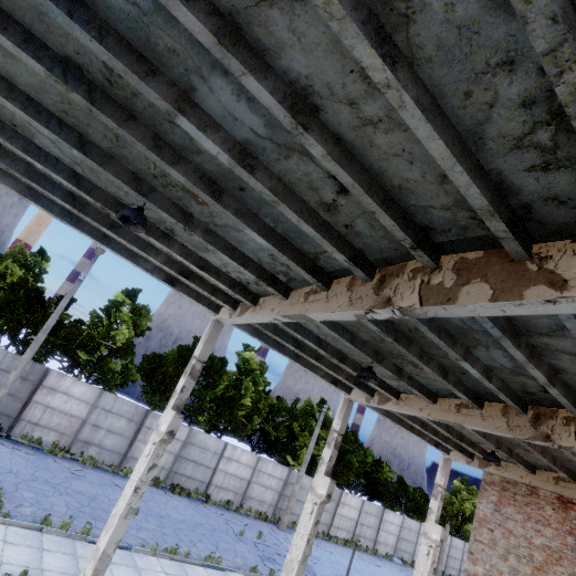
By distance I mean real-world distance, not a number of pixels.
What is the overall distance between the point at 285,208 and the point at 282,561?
19.9m

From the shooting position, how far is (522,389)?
8202 mm

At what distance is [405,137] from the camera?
3728mm

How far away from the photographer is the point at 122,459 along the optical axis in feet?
65.4

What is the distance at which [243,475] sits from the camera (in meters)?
24.4

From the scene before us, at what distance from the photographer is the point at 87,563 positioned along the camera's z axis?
7870 mm

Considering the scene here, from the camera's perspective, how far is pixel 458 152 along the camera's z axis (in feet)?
11.1

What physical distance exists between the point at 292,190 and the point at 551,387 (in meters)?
6.24

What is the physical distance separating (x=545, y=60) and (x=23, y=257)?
37.5 meters

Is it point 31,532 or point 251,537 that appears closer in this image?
point 31,532

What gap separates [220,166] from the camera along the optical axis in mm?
5163

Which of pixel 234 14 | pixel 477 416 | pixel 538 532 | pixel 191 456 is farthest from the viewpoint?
pixel 191 456

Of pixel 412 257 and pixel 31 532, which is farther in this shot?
pixel 31 532

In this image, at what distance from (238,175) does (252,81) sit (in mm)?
1760

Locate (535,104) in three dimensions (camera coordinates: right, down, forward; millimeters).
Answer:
(1937, -1438, 2950)

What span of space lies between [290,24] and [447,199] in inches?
96.8

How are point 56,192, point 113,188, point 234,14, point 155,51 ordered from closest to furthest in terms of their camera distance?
point 234,14, point 155,51, point 113,188, point 56,192

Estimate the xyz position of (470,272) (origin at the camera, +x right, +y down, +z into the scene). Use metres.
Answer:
(2.27, -0.19, 4.58)

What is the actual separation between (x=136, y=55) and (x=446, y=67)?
3.22 m

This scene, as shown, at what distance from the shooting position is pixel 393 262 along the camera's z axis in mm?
5762

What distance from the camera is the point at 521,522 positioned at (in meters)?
13.7

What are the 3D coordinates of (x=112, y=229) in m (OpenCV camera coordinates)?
(-3.95, -1.30, 7.76)

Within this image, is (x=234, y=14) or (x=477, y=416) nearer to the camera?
(x=234, y=14)
